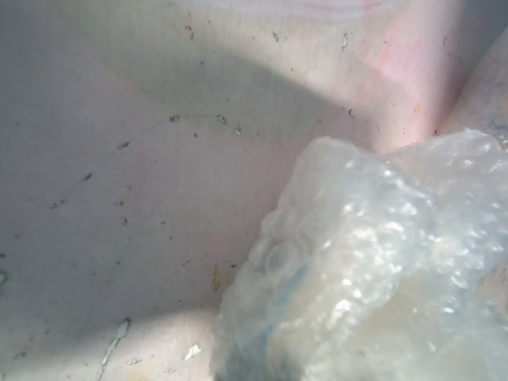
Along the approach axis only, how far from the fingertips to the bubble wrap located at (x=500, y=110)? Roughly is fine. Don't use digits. Ninety-six millimetres.
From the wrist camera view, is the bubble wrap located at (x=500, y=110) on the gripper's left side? No.
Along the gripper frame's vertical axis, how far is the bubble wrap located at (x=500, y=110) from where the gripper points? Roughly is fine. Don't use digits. Up: seventy-four millimetres.
